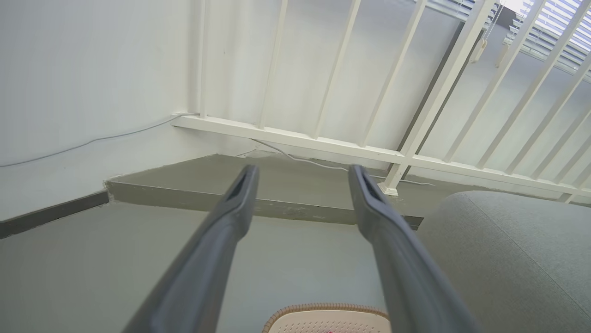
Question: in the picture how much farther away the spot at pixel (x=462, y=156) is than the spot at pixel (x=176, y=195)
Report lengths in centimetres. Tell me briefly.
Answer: Looks like 32.8 cm.

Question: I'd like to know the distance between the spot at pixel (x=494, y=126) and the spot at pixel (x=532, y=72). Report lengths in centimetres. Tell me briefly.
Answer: Roughly 24.2 cm.

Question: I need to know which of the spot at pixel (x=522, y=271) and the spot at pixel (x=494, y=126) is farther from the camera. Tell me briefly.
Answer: The more distant is the spot at pixel (x=494, y=126).

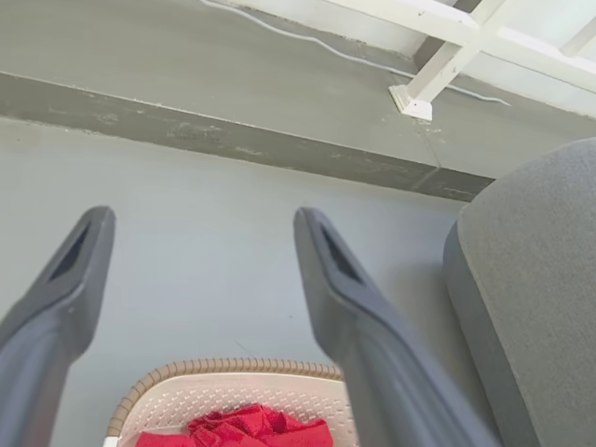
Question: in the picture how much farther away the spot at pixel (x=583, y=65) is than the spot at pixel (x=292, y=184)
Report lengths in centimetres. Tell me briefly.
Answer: Looks like 15.5 cm.

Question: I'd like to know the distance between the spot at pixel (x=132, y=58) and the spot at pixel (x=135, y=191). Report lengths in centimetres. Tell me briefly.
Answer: Roughly 20.2 cm.

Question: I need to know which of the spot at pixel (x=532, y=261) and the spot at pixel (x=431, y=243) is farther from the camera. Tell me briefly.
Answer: The more distant is the spot at pixel (x=431, y=243).

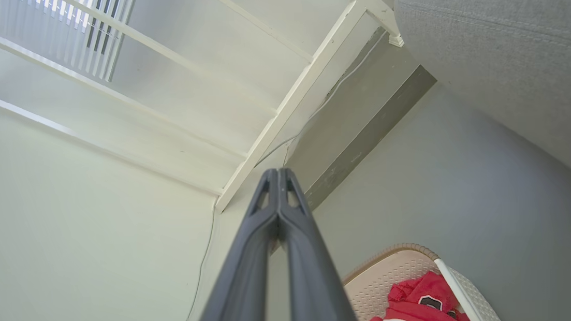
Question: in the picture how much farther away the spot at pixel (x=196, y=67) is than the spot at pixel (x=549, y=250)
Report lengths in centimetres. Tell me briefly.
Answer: Looks like 33.3 cm.

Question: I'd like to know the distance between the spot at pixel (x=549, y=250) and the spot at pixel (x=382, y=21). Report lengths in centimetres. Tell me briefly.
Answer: Roughly 60.7 cm.

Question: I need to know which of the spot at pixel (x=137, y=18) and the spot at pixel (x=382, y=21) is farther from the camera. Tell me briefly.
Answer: The more distant is the spot at pixel (x=137, y=18).

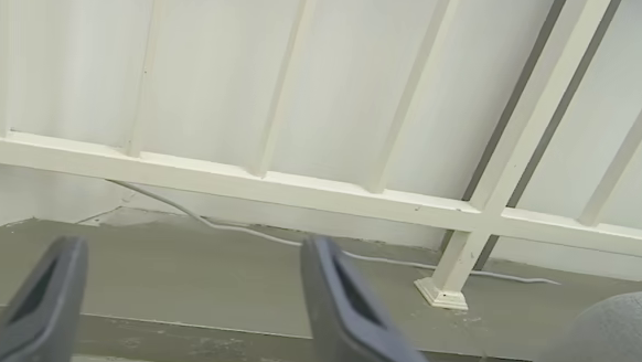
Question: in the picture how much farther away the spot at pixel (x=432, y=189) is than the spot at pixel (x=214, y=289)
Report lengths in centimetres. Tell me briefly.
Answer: Looks like 41.1 cm.

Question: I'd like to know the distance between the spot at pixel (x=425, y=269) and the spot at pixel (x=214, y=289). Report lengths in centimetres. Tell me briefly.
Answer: Roughly 46.2 cm.

